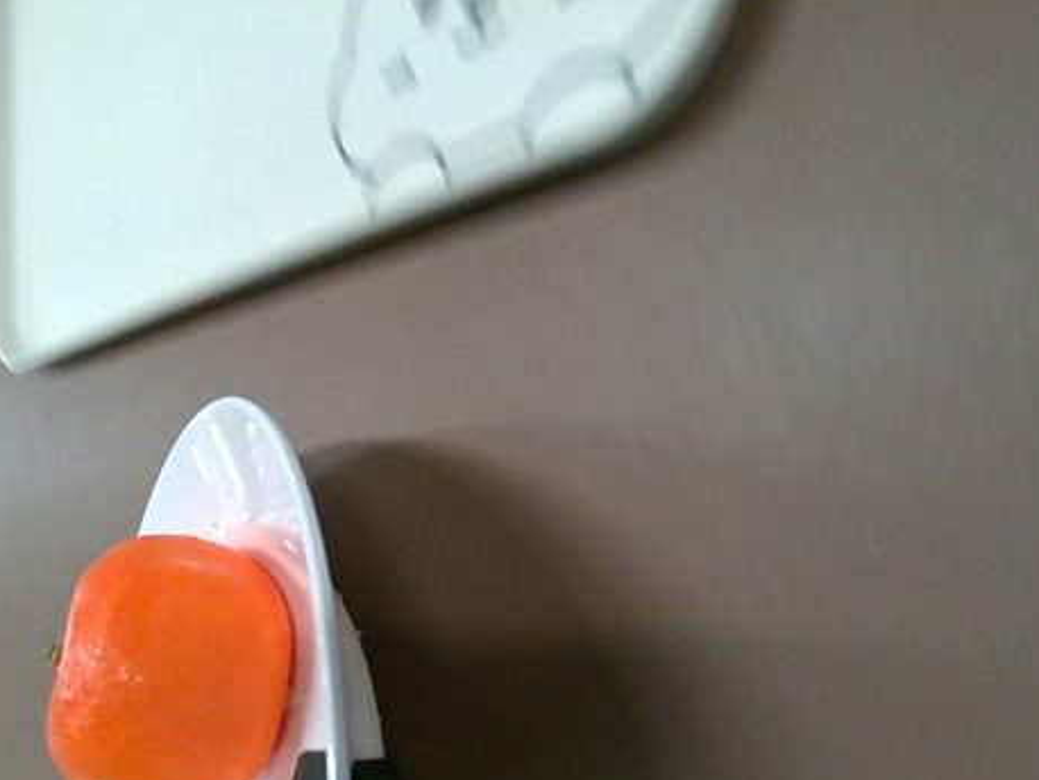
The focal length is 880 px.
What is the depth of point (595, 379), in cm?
20.1
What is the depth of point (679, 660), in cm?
18.6
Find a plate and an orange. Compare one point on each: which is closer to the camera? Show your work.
Plate: pixel (230, 486), depth ≈ 22.7 cm
Orange: pixel (171, 690), depth ≈ 18.8 cm
Comparison: 18.8 < 22.7
Closer to the camera: orange
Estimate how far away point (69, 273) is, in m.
0.389
